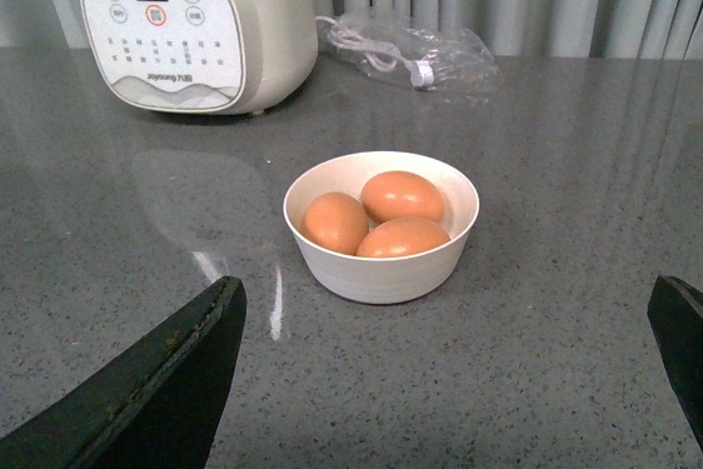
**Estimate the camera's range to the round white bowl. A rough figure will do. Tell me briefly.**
Looks like 11 inches.

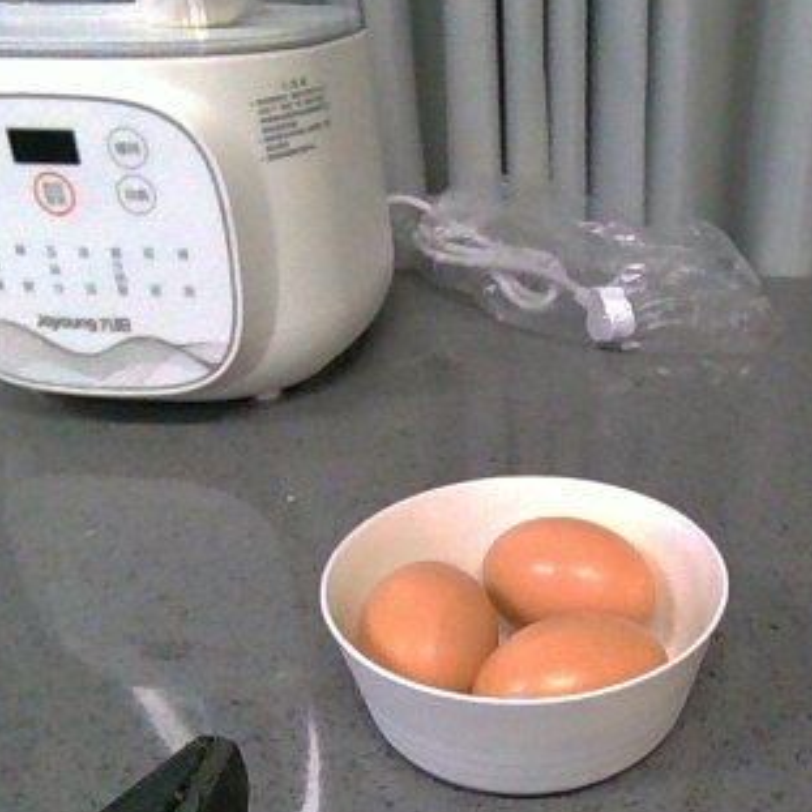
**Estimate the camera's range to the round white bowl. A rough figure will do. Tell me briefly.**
Looks like 11 inches.

